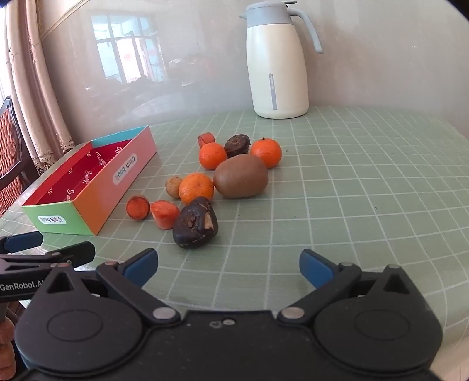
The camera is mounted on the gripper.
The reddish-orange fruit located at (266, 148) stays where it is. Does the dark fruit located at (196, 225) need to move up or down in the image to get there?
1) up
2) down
1)
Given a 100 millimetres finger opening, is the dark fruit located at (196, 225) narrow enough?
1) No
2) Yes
2)
